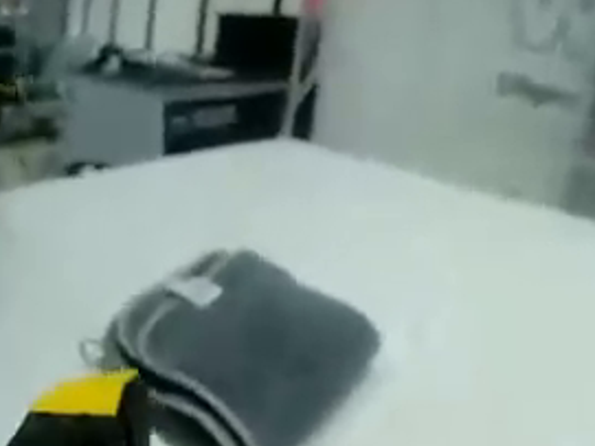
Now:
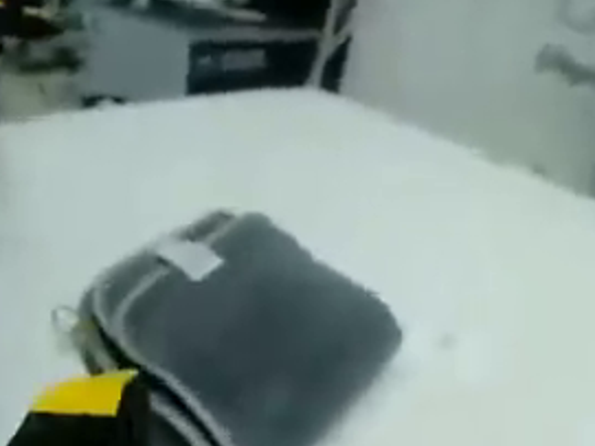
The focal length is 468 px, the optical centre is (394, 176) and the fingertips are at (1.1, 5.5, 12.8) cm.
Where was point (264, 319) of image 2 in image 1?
[263, 333]
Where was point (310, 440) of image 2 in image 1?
[311, 430]
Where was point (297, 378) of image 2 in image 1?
[296, 379]
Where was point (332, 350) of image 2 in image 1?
[324, 355]
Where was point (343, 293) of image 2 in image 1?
[329, 309]
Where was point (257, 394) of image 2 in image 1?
[263, 392]
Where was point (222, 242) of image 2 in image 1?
[220, 275]
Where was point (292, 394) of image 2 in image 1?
[293, 392]
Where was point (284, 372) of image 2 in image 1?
[284, 374]
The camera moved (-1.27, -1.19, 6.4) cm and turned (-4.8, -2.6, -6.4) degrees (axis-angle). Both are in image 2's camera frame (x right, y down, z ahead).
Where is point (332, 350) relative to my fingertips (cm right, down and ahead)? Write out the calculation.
Same point in image 1: (324, 355)
Lens distortion: small
Without the rotation = (324, 355) rotated by (4.8, 2.6, 6.4) degrees = (330, 303)
Parallax in y = 303 - 350 = -47 px
Pixels from centre = 303 - 176 = 127 px
Depth = (focal length * move down - pixels from centre * move ahead) / parallax = (468 * (-1.19) - 127 * 6.4) / (-47) = (-556.92 - 812.8) / (-47) = -1369.72 / (-47) = 29.1 cm
Right of the camera ≈ -4.1 cm
Down from the camera ≈ 11.4 cm
Offset = (right, down, depth) - fingertips = (-4.1, 11.4, 29.1) - (1.1, 5.5, 12.8) = (-5.2, 5.9, 16.3) cm
If I closed now, would that point be between the fingertips? no
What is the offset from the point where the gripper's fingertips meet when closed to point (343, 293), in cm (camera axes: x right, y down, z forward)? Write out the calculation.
Same point in image 1: (329, 309)
Lens distortion: small
Without the rotation = (329, 309) rotated by (4.8, 2.6, 6.4) degrees = (340, 260)
Parallax in y = 260 - 293 = -33 px
Pixels from centre = 260 - 176 = 84 px
Depth = (focal length * move down - pixels from centre * move ahead) / parallax = (468 * (-1.19) - 84 * 6.4) / (-33) = (-556.92 - 537.6) / (-33) = -1094.52 / (-33) = 33.2 cm
Right of the camera ≈ -3.7 cm
Down from the camera ≈ 8.5 cm
Offset = (right, down, depth) - fingertips = (-3.7, 8.5, 33.2) - (1.1, 5.5, 12.8) = (-4.8, 3.0, 20.4) cm
If I closed now, would that point be between the fingertips? no
